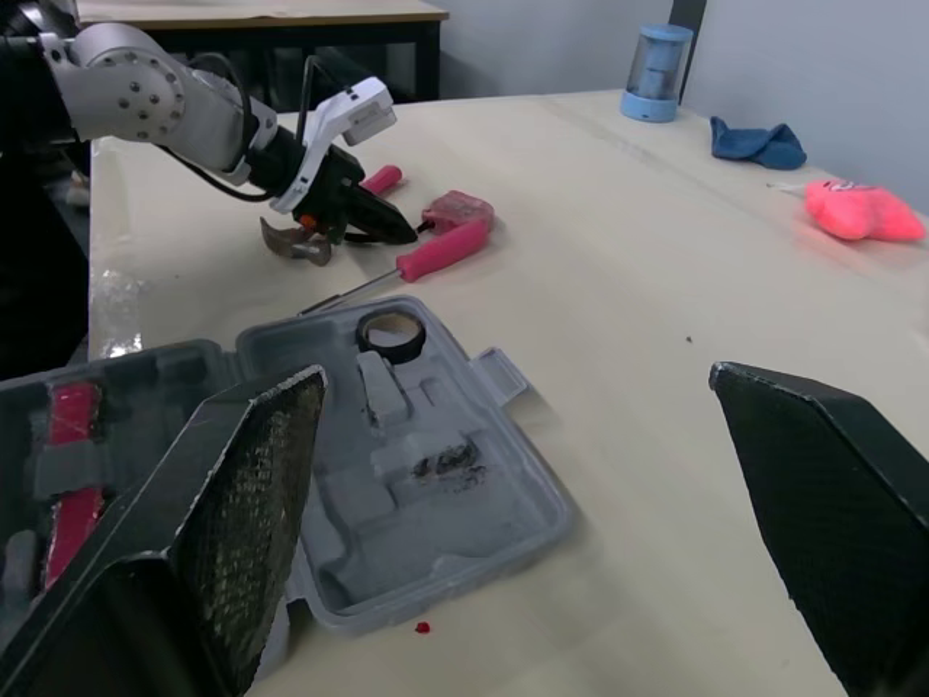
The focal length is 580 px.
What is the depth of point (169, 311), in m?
0.39
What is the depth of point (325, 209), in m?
0.43
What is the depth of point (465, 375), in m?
0.34
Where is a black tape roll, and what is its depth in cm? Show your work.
Pixel: (392, 333)
Edges: (356, 337), (426, 337)
Span in the image = 426 - 356 = 70 px
Actual span ~ 4.3 cm
Distance from the camera = focal length * actual span / span in the image = 580 * 4.3 / 70 = 35.6 cm
